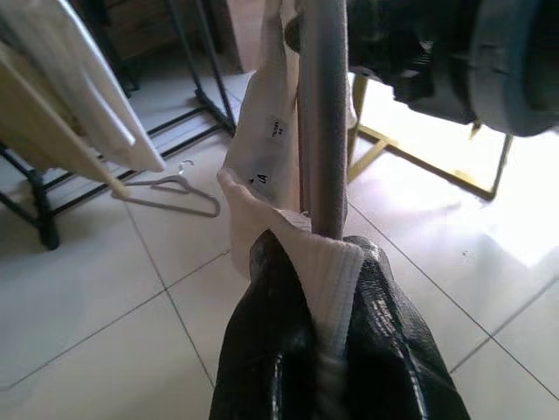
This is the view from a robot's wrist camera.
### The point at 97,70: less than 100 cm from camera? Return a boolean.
true

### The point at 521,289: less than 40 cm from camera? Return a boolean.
false

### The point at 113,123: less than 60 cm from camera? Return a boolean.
false

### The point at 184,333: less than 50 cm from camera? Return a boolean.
false

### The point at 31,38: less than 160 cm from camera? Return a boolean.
true

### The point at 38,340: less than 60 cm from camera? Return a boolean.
false

